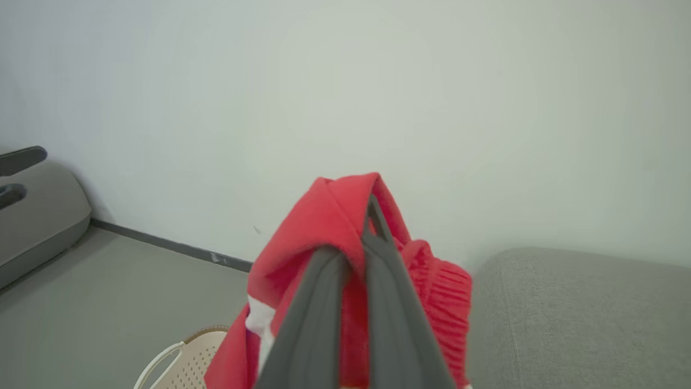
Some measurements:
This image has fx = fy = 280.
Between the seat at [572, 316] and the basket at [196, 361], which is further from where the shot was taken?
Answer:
the basket
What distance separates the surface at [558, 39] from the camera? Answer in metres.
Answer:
0.351 m
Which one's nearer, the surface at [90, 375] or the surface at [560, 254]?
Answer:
the surface at [560, 254]
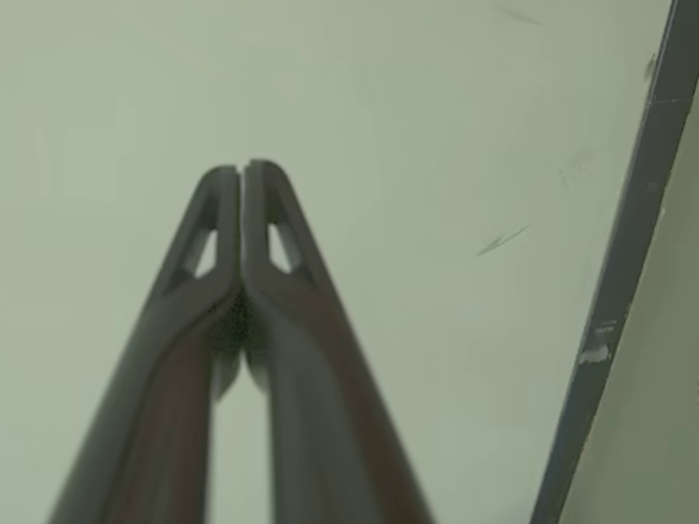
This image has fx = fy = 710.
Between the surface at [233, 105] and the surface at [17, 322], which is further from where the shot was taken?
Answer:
the surface at [17, 322]
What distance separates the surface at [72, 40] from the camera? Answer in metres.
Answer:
0.511 m
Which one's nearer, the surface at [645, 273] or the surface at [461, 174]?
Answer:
the surface at [461, 174]
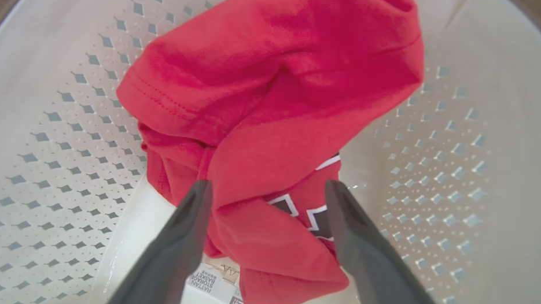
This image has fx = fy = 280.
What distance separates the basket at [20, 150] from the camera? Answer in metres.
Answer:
0.147 m
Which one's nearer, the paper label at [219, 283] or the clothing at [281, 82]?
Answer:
the clothing
